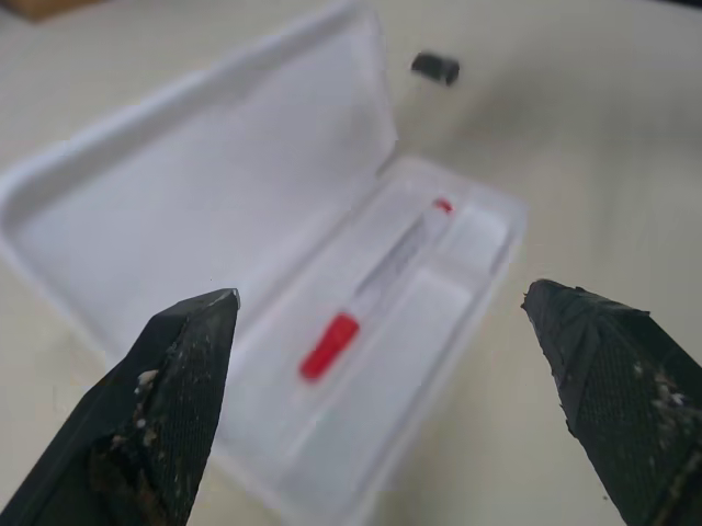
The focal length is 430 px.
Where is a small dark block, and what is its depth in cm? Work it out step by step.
Position in the image: (434, 68)
Edge pixels: (414, 60), (458, 75)
Size in pixels = √((458 − 414)² + (75 − 60)²) = 46 px
True size ≈ 4.1 cm
Depth = focal length × true size ÷ size in pixels = 430 × 4.1 ÷ 46 = 38.3 cm
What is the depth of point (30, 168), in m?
0.12
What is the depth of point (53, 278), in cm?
13.1
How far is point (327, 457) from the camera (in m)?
0.17
